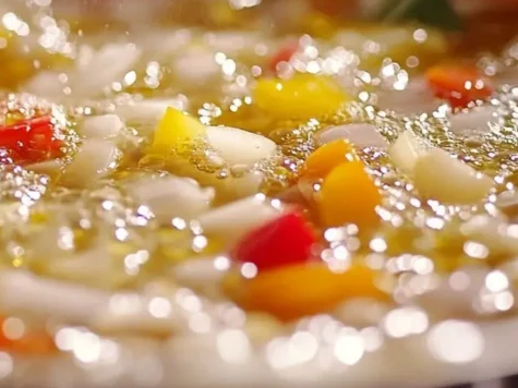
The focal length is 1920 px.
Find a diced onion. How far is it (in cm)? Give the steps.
Pixel: (237, 217)
Edge pixels: (201, 226), (276, 208)
Span in pixels = √((276 - 201)² + (226 - 208)²) = 77 px
Real span ≈ 1.6 cm
Distance from the camera = focal length · real span / span in pixels = 1920 · 1.6 / 77 = 39.9 cm
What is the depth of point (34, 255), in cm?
40.1
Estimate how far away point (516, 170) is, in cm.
44.5
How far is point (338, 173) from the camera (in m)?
0.421
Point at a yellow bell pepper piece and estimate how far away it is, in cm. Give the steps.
Pixel: (305, 289)
Edge pixels: (230, 294), (375, 281)
Span in pixels = √((375 - 230)² + (294 - 281)²) = 146 px
Real span ≈ 2.9 cm
Distance from the camera = focal length · real span / span in pixels = 1920 · 2.9 / 146 = 38.1 cm
